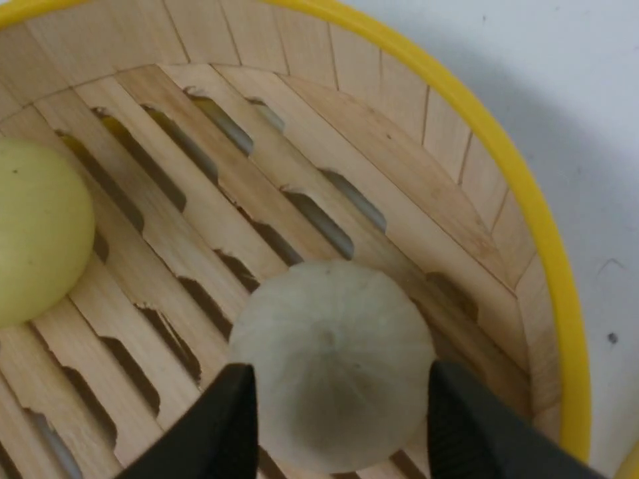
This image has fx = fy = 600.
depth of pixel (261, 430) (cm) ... 13.6
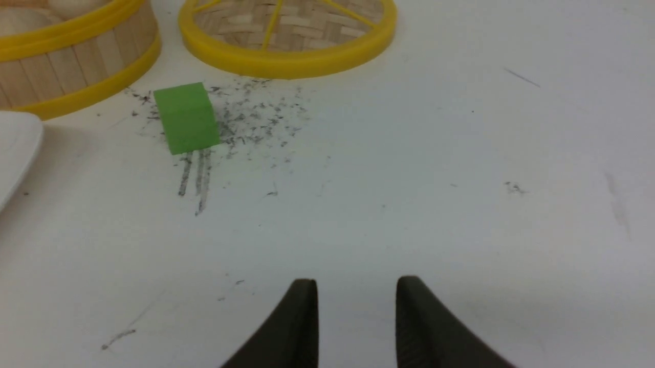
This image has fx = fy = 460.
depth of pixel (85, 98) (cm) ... 37.2
